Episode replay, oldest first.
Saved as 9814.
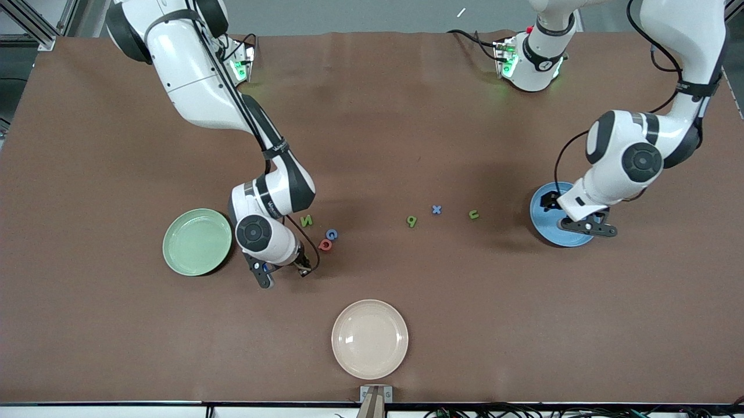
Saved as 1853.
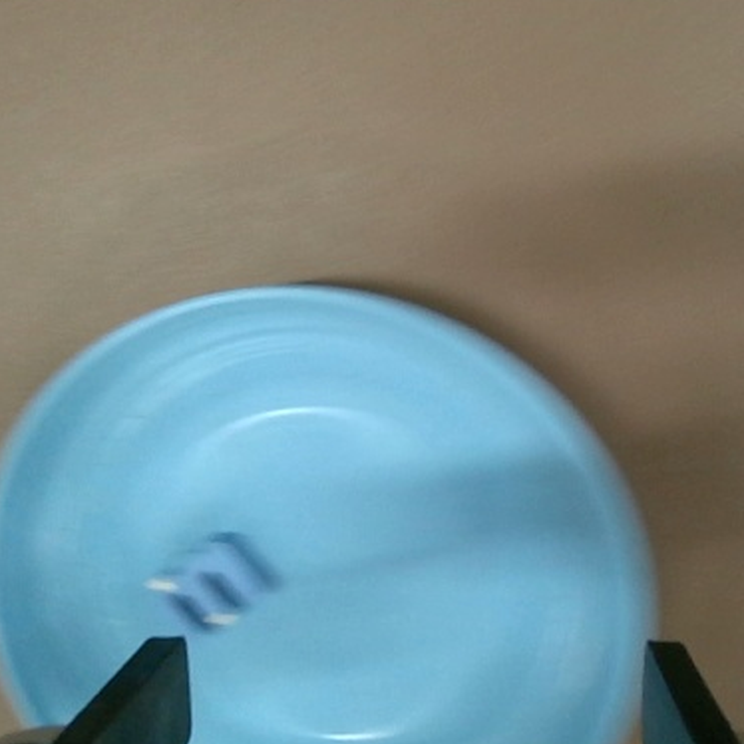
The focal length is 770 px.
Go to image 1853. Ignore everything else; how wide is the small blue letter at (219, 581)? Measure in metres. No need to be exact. 0.03m.
